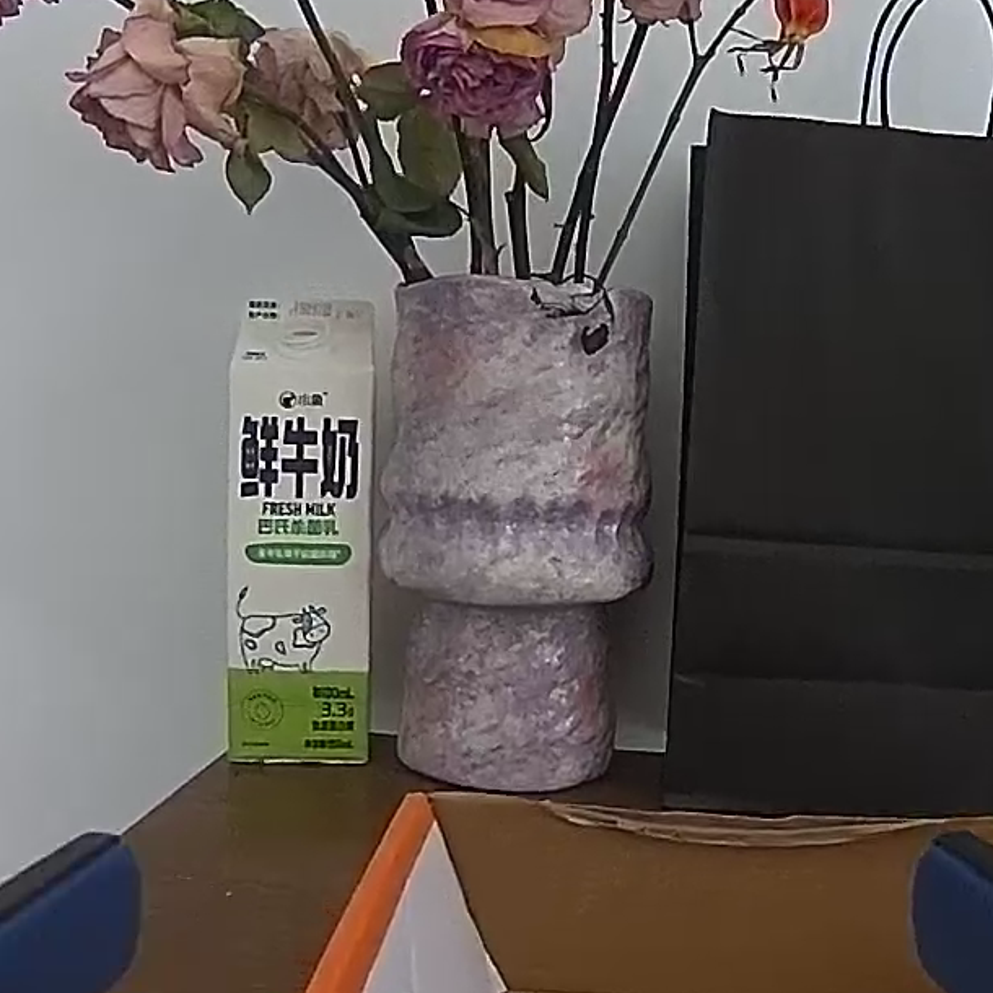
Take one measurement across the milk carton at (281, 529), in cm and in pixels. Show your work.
Actual span ≈ 7.1 cm
Opposite edges: (229, 529), (370, 530)
Span in the image = sqrt((370 - 229)^2 + (530 - 529)^2) = 141 px
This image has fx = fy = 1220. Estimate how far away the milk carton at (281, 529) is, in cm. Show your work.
Distance from the camera = focal length * actual span / span in the image = 1220 * 7.1 / 141 = 61.4 cm
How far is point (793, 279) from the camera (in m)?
0.543
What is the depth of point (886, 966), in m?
0.348
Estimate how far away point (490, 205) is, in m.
0.528
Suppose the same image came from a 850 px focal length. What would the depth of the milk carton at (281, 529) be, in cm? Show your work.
Distance from the camera = focal length * actual span / span in the image = 850 * 7.1 / 141 = 42.8 cm
